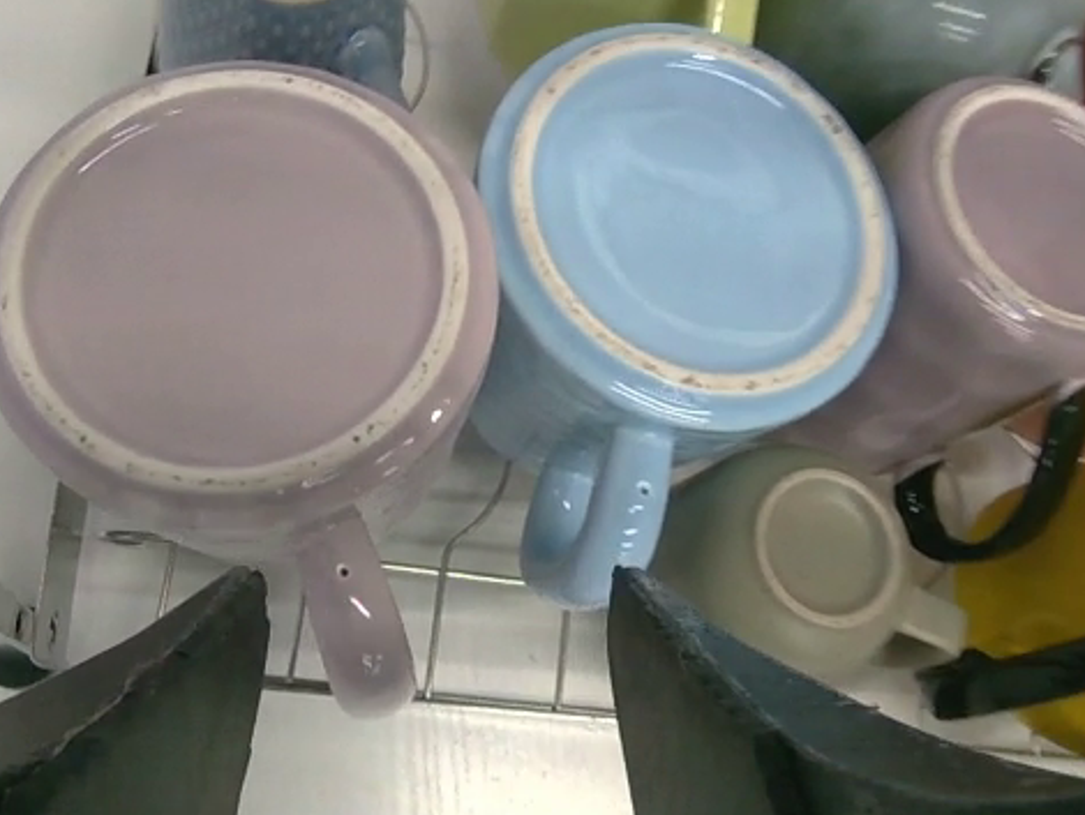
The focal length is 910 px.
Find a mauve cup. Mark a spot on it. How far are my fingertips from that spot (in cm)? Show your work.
Where the fingertips would meet: at (442, 585), depth ≈ 14.9 cm
Mauve cup: at (238, 282), depth ≈ 17.0 cm
Forward = object depth - fingertip depth = 17.0 - 14.9 = 2.1 cm
Right of the fingertips ≈ -3.8 cm
Down from the fingertips ≈ -5.4 cm
Straight-line distance = √(forward² + right² + down²) = √(2.1² + (-3.8)² + (-5.4)²) = 6.9 cm
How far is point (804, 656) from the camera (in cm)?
21.9
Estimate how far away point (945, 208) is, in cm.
21.1
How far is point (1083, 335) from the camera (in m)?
0.210
